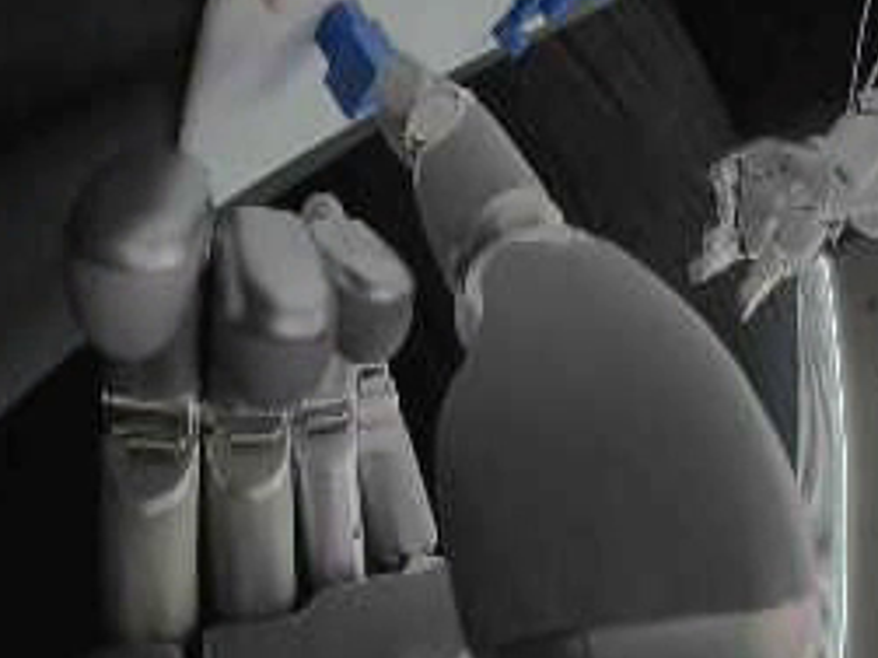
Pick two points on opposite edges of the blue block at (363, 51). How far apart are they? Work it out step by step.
Actual size ≈ 1.9 cm
Opposite edges: (327, 70), (389, 39)
Apparent size = √((389 - 327)² + (70 - 39)²) = 69 px
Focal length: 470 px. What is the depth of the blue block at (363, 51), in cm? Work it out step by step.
Distance from the camera = focal length · actual size / apparent size = 470 · 1.9 / 69 = 12.9 cm
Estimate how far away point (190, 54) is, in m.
0.106
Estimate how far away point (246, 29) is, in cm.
10.7
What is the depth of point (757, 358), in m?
1.662
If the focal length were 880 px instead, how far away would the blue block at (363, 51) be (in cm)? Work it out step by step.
Distance from the camera = focal length · actual size / apparent size = 880 · 1.9 / 69 = 24.2 cm
